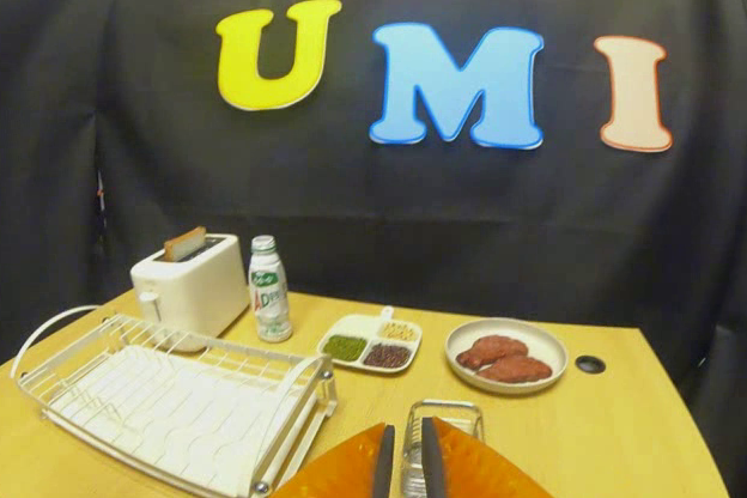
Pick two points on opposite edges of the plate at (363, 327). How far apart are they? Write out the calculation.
Real span ≈ 15.8 cm
Opposite edges: (329, 330), (418, 346)
Span in the image = √((418 - 329)² + (346 - 330)²) = 90 px
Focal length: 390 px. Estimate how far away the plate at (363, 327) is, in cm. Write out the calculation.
Depth = focal length · real span / span in the image = 390 · 15.8 / 90 = 68.5 cm
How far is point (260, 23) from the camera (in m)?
0.65
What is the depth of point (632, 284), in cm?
77.3
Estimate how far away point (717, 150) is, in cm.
63.1
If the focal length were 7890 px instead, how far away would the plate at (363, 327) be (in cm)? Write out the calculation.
Depth = focal length · real span / span in the image = 7890 · 15.8 / 90 = 1385.1 cm
